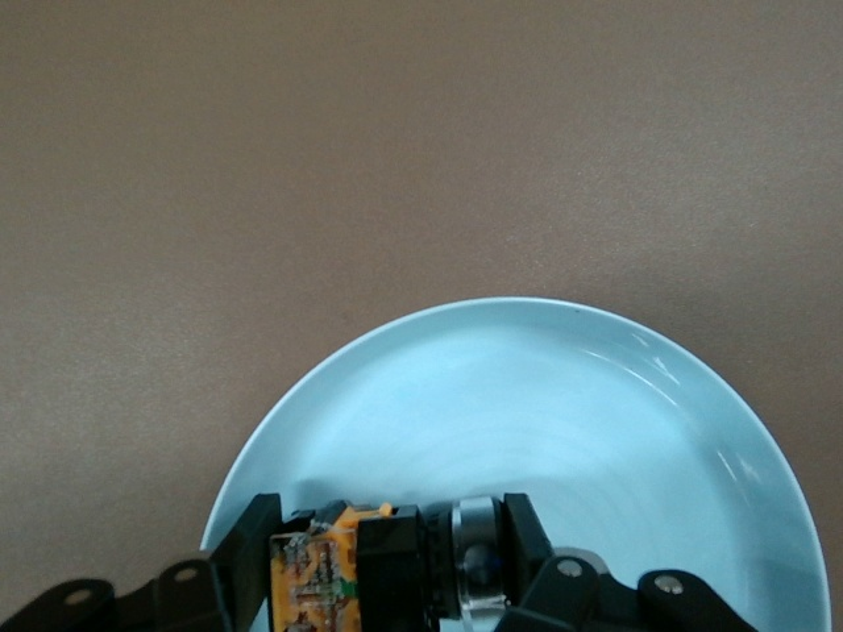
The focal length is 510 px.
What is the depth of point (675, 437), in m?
0.166
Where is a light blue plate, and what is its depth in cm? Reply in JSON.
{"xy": [555, 400], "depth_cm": 16.7}
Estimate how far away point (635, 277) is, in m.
0.174
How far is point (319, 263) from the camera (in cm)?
17.0
